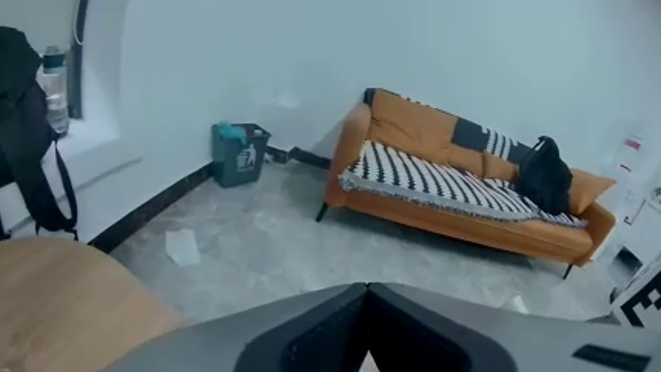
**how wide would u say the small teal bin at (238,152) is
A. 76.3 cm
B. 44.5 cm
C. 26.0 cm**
C. 26.0 cm

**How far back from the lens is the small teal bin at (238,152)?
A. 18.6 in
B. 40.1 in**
B. 40.1 in

